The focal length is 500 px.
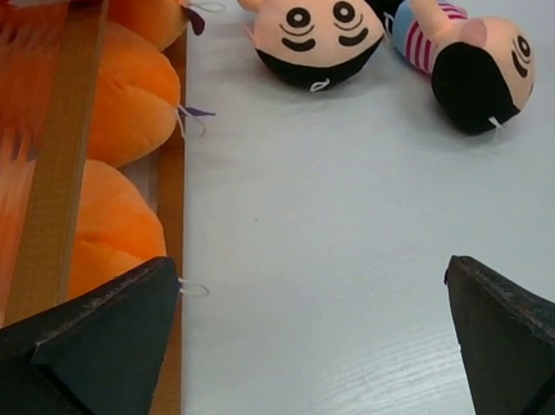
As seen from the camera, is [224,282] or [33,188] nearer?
[33,188]

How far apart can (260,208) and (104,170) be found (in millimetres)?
146

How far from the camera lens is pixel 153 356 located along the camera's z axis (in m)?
0.13

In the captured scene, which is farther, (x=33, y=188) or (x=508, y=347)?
(x=33, y=188)

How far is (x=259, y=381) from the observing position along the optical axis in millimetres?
358

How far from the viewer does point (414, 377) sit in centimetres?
36.9

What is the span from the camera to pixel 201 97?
1.631ft

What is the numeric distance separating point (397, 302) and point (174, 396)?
184 mm

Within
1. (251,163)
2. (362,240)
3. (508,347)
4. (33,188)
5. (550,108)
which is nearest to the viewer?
(508,347)

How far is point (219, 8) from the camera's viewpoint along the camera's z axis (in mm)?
575

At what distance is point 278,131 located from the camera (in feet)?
1.59

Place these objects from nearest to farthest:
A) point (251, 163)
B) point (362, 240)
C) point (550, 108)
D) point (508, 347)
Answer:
point (508, 347) → point (362, 240) → point (251, 163) → point (550, 108)

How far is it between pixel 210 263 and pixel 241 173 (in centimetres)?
9.2

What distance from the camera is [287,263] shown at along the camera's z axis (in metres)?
0.41

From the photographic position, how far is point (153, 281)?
13.4 centimetres

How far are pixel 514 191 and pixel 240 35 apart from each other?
0.33m

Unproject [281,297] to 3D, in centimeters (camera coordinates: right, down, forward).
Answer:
(0.4, 7.0, 39.3)

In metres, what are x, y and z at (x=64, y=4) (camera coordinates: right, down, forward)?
(-0.127, -0.122, 0.315)

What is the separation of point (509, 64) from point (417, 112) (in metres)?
0.11

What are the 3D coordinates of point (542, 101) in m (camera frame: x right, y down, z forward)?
(0.308, -0.123, 0.552)

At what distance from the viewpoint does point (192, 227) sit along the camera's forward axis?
1.375 ft

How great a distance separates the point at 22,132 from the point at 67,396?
0.32m
